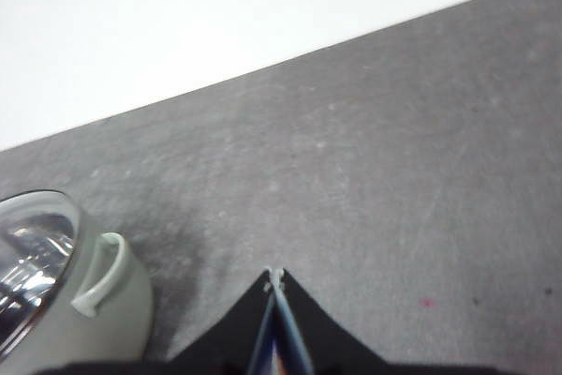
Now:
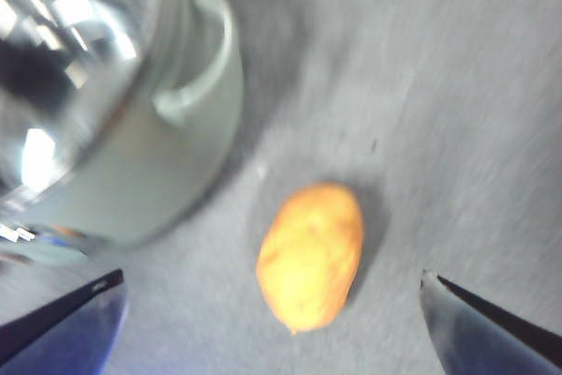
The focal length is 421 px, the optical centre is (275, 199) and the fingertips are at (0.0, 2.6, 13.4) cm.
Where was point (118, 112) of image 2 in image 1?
[43, 307]
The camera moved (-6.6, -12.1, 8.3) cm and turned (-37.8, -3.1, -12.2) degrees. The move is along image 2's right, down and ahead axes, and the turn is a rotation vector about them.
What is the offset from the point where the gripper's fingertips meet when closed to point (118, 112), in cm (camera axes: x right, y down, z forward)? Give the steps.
Same point in image 1: (43, 307)
Lens distortion: small
With the camera's turn undone = (43, 307) rotated by (37.8, 3.1, 12.2) degrees = (65, -36)
Shift in y = -36 - 112 = -148 px
Pixels from centre = -36 - 199 = -235 px
Depth = (focal length × move down - pixels from centre × move ahead) / shift = (421 × (-12.1) - (-235) × 8.3) / (-148) = (-5094.1 - (-1950.5)) / (-148) = -3143.6 / (-148) = 21.2 cm
Right of the camera = (x - centre x) × depth / focal length = (118 - 275) × 21.2 / 421 = -7.9 cm
Down from the camera = (y - centre y) × depth / focal length = (112 - 199) × 21.2 / 421 = -4.4 cm
From the fingertips = (right, down, depth) - fingertips = (-7.9, -4.4, 21.2) - (0.0, 2.6, 13.4) = (-7.9, -7.0, 7.8) cm
Between the fingers? no
